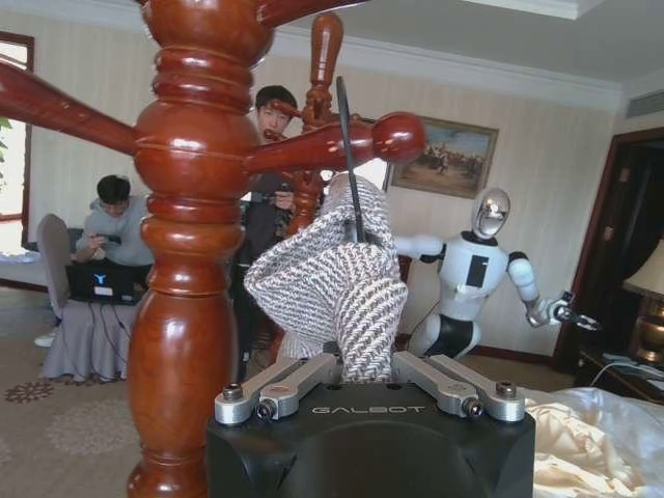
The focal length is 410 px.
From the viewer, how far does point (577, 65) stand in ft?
10.219

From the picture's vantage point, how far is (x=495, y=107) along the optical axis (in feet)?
11.166

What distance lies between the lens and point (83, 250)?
98.74 inches

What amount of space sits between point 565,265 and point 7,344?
4.302 m

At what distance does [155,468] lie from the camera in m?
0.315

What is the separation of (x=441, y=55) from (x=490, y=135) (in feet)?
2.524

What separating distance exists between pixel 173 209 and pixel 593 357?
9.029 feet

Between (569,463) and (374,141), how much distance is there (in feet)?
4.688

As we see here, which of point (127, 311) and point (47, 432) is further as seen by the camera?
point (127, 311)

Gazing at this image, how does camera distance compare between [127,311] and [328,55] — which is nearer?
[328,55]

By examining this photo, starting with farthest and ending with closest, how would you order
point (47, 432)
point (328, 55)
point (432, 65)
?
point (432, 65)
point (47, 432)
point (328, 55)

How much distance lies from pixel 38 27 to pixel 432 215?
3.620 m

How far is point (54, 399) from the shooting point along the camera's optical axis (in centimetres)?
212.2

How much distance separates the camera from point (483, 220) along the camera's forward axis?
1716 millimetres

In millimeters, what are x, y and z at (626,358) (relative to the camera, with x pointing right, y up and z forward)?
(1710, -608, 2373)

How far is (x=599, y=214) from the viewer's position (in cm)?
343.6

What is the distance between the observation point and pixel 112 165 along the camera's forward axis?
11.584 ft

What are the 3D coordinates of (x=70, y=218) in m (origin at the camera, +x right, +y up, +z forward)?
(-2.354, 0.324, 3.618)

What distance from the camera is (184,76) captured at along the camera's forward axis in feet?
0.839

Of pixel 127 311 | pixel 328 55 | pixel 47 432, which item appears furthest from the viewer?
pixel 127 311

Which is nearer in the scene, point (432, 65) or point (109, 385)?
point (109, 385)

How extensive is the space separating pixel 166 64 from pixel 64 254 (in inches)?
101.56

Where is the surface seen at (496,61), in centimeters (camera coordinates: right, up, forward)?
(132.9, 158.0, 332.0)
